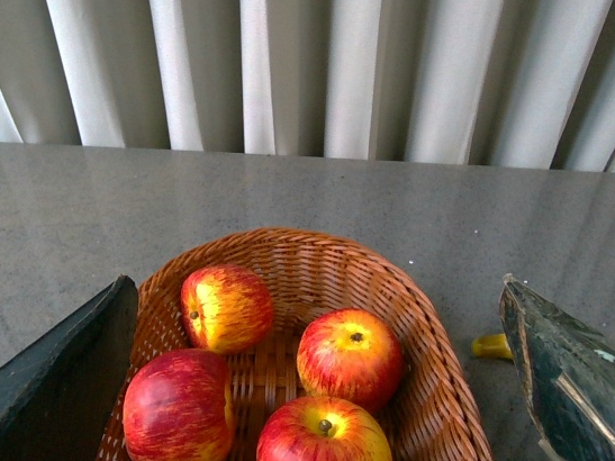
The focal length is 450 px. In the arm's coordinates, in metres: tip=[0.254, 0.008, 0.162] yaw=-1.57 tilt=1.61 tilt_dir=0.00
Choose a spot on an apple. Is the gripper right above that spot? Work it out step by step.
Apple: pixel (178, 417)
Going straight down, the gripper lands: below the image
Offset right in the image ≈ -0.055 m
Offset up in the image ≈ 0.074 m
Image right, in the arm's axes = (cos(yaw), sin(yaw)) = (cos(-1.57), sin(-1.57)) = (0.001, -1.000)
Image up, in the arm's axes = (-sin(yaw), cos(yaw)) = (1.000, 0.001)
Move = offset right × image right + offset up × image up = -0.055 × (0.001, -1.000) + 0.074 × (1.000, 0.001) = (0.074, 0.055) m
Goal = tip + move = (0.254, 0.008) + (0.074, 0.055) = (0.328, 0.063) m
Distance to move = √(0.074² + 0.055²) = 0.092 m
Lined up (within 0.02 m)? 0.092 ≥ 0.02, so no
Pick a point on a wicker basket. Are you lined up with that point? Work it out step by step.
Wicker basket: pixel (315, 273)
Going straight down, the gripper lands: below the image
Offset right in the image ≈ 0.033 m
Offset up in the image ≈ 0.241 m
Image right, in the arm's axes = (cos(yaw), sin(yaw)) = (cos(-1.57), sin(-1.57)) = (0.001, -1.000)
Image up, in the arm's axes = (-sin(yaw), cos(yaw)) = (1.000, 0.001)
Move = offset right × image right + offset up × image up = 0.033 × (0.001, -1.000) + 0.241 × (1.000, 0.001) = (0.241, -0.033) m
Goal = tip + move = (0.254, 0.008) + (0.241, -0.033) = (0.495, -0.025) m
Distance to move = √(0.241² + (-0.033)²) = 0.243 m
Lined up (within 0.02 m)? 0.243 ≥ 0.02, so no
